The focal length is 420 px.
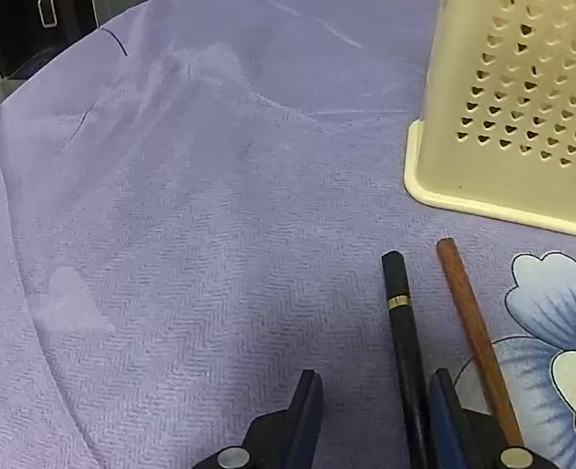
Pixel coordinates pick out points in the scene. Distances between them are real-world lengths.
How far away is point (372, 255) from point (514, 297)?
0.192 feet

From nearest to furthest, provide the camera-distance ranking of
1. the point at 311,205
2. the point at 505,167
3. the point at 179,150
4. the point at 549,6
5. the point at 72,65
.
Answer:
the point at 549,6 < the point at 505,167 < the point at 311,205 < the point at 179,150 < the point at 72,65

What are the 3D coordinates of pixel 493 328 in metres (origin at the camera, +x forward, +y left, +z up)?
(0.134, -0.074, -0.034)

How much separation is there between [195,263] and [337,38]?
0.664 ft

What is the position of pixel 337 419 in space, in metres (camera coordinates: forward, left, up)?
(0.120, -0.014, -0.057)

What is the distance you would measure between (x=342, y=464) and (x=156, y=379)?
67mm

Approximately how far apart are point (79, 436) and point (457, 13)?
18.5 centimetres

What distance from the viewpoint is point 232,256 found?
16.0 centimetres

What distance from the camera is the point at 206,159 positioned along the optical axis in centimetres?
19.6

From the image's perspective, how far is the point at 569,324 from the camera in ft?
0.431

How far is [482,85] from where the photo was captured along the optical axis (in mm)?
125

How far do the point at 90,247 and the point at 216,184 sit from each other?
0.063m

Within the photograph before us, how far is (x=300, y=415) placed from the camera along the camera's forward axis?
92 mm

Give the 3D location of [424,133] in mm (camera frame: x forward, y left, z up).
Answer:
(157, -53, 41)

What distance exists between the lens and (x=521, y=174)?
0.149 metres

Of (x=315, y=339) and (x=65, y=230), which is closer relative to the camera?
(x=315, y=339)

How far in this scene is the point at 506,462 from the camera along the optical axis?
6.3 centimetres

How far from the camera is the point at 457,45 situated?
0.385 feet

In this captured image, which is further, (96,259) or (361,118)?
(361,118)

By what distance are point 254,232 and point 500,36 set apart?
0.381 ft

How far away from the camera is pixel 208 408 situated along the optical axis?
12.4 centimetres

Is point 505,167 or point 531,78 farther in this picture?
point 505,167

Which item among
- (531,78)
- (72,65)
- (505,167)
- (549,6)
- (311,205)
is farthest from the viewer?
(72,65)
